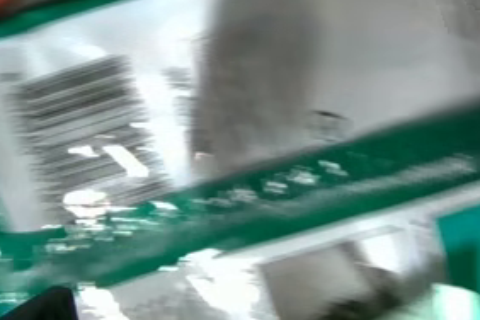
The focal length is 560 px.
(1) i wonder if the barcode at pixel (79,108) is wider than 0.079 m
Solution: no
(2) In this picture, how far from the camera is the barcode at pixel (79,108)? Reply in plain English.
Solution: It's about 0.139 m away.
